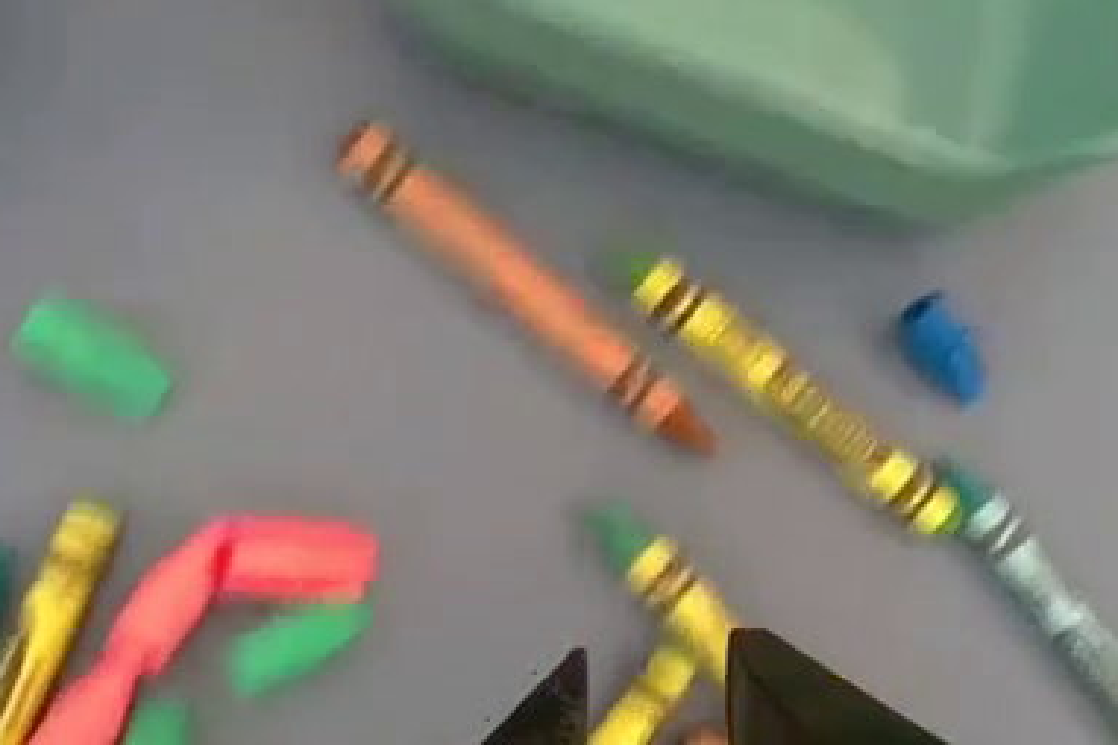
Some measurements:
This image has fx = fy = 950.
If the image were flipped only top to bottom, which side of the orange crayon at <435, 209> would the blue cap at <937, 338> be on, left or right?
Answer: right
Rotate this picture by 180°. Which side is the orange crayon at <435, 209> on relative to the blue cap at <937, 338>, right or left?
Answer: right
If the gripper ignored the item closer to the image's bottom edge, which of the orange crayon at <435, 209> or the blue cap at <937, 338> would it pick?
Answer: the orange crayon
